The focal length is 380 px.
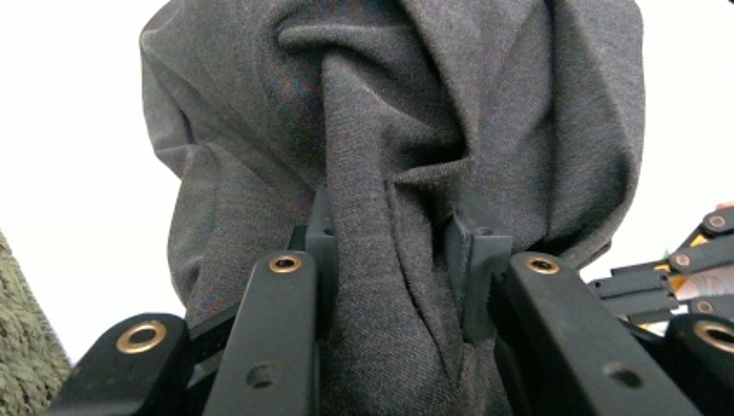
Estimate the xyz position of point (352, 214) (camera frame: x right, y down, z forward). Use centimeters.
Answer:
(-0.3, 0.1, 8.3)

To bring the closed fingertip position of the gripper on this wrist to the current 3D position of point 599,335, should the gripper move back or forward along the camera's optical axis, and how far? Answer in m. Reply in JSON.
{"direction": "back", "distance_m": 0.050}

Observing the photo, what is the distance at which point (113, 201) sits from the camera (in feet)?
0.634

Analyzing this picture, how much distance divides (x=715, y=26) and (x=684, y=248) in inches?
10.33

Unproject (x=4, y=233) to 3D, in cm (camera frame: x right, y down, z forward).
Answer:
(-17.6, 1.2, 18.1)

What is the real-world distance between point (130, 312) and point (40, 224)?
0.218 ft

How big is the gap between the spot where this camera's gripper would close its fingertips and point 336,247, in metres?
0.031

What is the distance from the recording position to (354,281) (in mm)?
81

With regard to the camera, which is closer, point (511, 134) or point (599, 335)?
point (599, 335)

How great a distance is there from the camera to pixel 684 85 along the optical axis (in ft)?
0.930

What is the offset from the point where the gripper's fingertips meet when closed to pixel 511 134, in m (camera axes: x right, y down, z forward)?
(0.040, -0.018, 0.008)

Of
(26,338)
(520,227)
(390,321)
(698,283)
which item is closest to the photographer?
(390,321)

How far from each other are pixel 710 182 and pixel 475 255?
0.864 ft

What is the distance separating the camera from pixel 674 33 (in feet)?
1.011

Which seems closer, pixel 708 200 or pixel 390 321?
pixel 390 321

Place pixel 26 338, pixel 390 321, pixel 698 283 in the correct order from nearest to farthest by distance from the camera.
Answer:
pixel 390 321 → pixel 26 338 → pixel 698 283

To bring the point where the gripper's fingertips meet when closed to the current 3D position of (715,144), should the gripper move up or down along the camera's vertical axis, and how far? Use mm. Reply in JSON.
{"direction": "up", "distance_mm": 40}

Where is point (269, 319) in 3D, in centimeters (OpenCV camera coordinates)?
(-1.6, 1.8, 6.0)

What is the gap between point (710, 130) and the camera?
26.6cm

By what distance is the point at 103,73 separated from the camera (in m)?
0.222

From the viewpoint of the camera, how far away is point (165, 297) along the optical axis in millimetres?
179

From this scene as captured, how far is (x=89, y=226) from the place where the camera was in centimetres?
18.7

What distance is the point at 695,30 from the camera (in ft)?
1.025

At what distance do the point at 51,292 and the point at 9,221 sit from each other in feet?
0.147

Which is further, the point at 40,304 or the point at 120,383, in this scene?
the point at 40,304

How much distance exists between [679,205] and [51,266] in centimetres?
35.8

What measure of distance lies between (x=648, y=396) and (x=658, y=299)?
174mm
